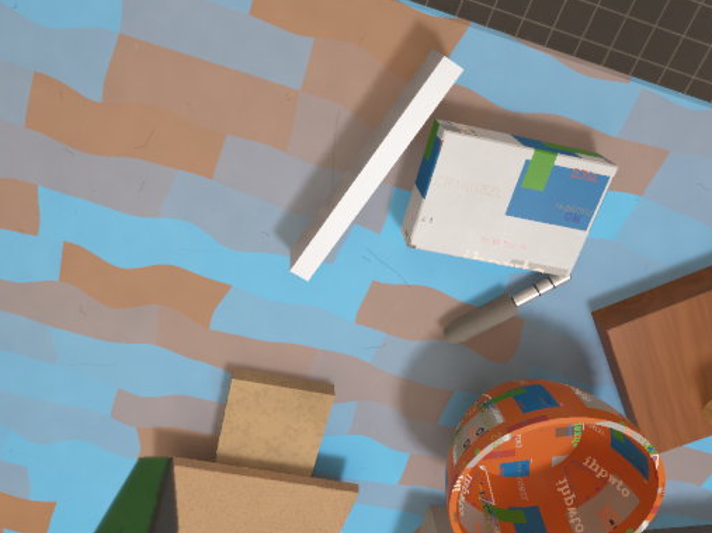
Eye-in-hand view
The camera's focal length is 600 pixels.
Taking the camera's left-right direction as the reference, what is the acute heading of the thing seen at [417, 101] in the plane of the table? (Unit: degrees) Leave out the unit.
55

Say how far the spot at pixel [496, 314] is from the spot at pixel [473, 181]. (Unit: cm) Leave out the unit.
8

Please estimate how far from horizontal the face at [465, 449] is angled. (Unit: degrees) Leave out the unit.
83

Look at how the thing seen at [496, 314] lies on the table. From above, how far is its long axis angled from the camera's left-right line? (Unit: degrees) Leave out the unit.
31

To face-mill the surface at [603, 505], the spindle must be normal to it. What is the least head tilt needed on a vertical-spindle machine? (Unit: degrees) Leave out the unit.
75

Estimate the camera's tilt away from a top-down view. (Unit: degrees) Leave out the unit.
28

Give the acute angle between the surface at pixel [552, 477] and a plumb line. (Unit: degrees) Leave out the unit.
33

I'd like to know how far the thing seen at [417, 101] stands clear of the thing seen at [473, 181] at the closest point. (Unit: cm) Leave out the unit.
1

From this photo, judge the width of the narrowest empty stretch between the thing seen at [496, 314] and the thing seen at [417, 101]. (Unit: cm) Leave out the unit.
8

